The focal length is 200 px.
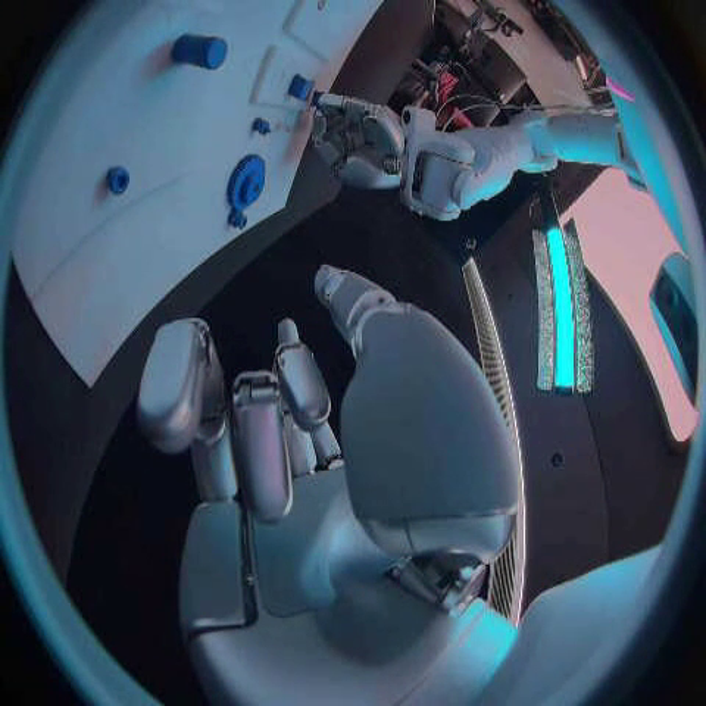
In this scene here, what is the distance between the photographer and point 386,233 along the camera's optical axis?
1.587 metres

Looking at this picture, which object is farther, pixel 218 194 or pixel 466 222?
pixel 466 222

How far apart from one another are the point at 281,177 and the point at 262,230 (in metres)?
0.102

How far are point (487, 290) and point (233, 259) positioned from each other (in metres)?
2.453

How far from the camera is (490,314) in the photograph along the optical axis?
1.743m

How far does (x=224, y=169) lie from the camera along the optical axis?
6.07 inches

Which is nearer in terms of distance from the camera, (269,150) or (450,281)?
(269,150)

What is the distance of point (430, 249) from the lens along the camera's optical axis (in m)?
2.008

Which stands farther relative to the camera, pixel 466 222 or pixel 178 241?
pixel 466 222

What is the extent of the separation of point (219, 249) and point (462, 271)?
294.1cm

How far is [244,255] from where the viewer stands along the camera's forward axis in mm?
338

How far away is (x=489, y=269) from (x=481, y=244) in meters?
0.488

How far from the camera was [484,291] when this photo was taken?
1.935 metres

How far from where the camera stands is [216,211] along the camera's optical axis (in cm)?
18.4

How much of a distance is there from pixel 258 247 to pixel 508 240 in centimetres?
273.1

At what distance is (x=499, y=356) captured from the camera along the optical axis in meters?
1.472

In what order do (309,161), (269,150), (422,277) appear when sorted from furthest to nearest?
(422,277) > (309,161) > (269,150)

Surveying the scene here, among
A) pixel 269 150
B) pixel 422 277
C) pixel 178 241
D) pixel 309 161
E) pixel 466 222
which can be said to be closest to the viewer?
pixel 178 241

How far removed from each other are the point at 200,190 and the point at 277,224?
27.7 cm

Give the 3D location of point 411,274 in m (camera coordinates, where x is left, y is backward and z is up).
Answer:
(-0.529, -1.553, 0.526)

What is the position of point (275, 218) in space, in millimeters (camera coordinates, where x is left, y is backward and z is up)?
(153, -372, 231)

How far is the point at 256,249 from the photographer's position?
1.230 feet

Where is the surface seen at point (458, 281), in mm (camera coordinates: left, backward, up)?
(-1352, -2148, 702)
